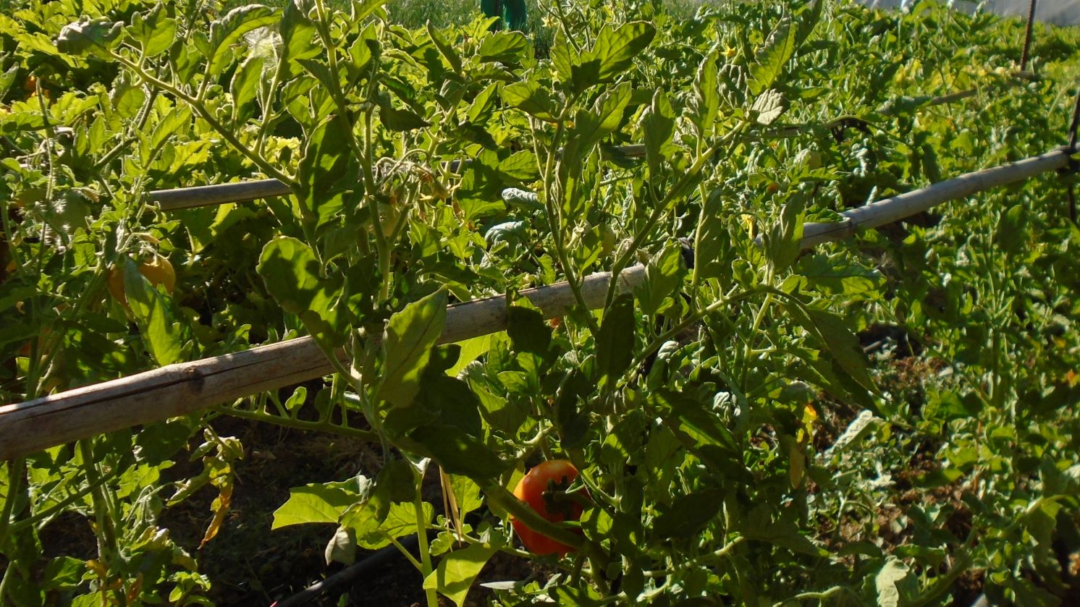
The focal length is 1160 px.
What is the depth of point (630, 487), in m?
2.70
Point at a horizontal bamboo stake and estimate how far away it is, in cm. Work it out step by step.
Position in the image: (275, 186)
Edges: (154, 197), (971, 95)
Size in the image = √((971 - 154)² + (197 - 95)²) = 823 px
Real size ≈ 247.8 cm
Depth = focal length × real size / size in the image = 1160 × 247.8 / 823 = 349.3 cm
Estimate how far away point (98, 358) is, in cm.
283.0
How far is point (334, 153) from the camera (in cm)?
244.9
